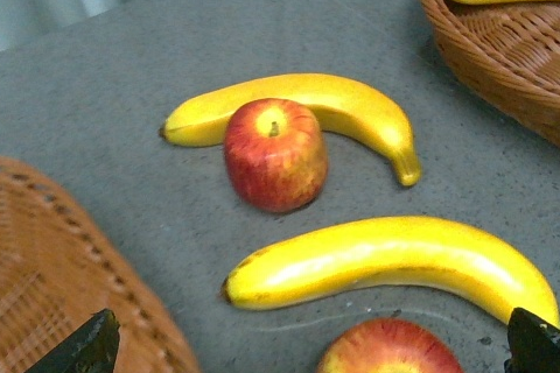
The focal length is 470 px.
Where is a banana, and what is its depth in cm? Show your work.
Location: (450, 255)
Endpoints: (248, 257), (541, 274)
Size in the image = sqrt((541 - 248)**2 + (274 - 257)**2) = 293 px
True size ~ 16.2 cm
Depth = focal length * true size / size in the image = 470 * 16.2 / 293 = 26.0 cm
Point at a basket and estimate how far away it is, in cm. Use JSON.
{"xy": [1, 267], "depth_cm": 29.6}
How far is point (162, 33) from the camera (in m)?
0.467
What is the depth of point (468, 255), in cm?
25.9
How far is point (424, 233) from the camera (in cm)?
26.5
